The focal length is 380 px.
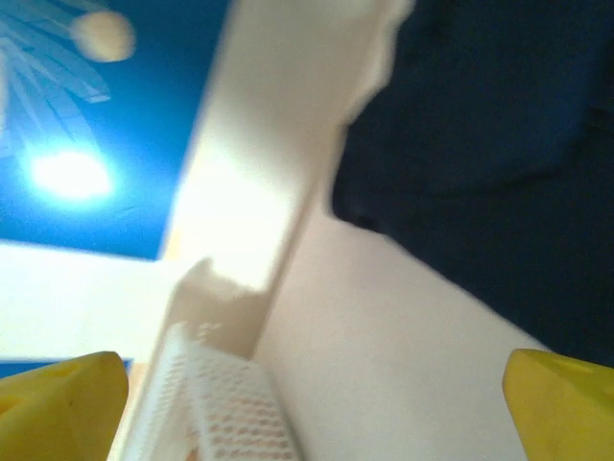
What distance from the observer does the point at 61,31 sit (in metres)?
0.279

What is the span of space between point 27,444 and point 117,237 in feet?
1.063

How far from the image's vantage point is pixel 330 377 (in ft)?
1.076

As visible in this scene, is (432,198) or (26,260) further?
(26,260)

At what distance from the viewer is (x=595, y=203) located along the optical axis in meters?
0.180

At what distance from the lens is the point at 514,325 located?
204 mm

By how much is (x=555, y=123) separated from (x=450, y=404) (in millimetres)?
171

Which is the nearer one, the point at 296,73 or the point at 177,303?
the point at 296,73

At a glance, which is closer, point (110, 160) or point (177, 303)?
point (110, 160)

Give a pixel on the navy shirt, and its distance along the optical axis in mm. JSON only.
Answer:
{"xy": [499, 144], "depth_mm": 216}

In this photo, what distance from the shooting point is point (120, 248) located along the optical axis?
0.363m

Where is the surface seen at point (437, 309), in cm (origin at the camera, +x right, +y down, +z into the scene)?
(8.6, 5.3, 24.9)

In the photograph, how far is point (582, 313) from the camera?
0.583 feet

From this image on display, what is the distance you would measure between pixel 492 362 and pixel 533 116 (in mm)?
138

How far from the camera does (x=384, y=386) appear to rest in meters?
0.275

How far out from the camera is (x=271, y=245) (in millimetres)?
433

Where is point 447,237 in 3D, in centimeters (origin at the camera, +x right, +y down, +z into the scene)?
(9.0, 0.5, 24.3)

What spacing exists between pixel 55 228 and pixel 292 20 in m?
0.283
